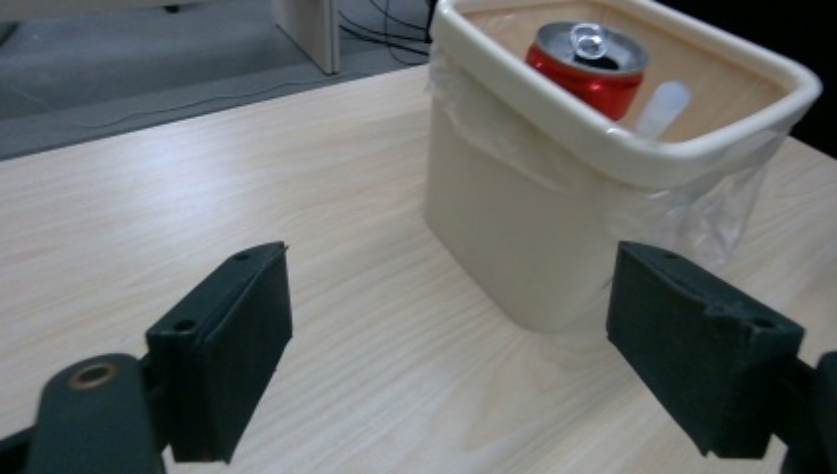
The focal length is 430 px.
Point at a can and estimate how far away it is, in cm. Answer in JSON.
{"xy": [591, 60], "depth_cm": 20.1}
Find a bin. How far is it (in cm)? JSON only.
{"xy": [553, 226], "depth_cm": 21.0}
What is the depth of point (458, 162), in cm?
25.5
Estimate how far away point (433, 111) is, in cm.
26.0
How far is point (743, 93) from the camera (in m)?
0.246
